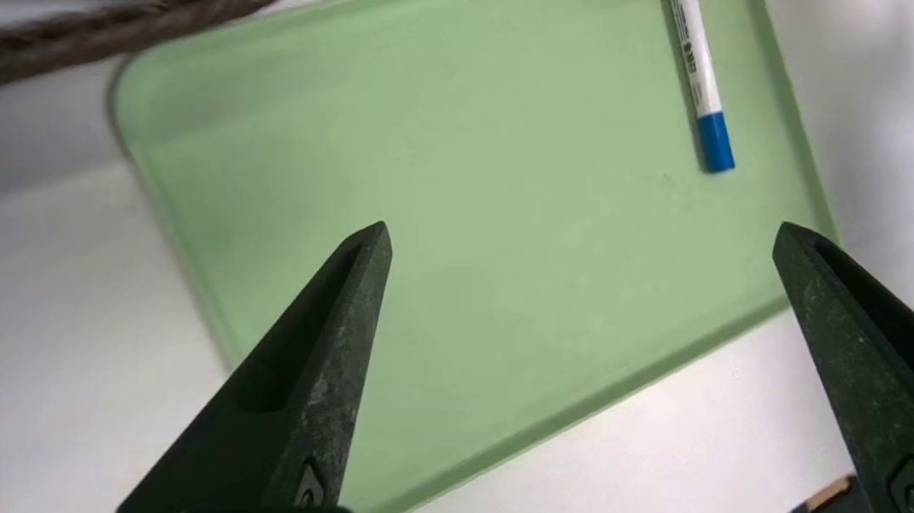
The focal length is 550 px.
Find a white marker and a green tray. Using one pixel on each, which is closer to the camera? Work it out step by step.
White marker: at (703, 88), depth ≈ 35.0 cm
Green tray: at (453, 105), depth ≈ 31.5 cm
Comparison: 31.5 < 35.0
Closer to the camera: green tray
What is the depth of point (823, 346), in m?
0.105
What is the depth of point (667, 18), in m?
0.357
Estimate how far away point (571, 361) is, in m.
0.338
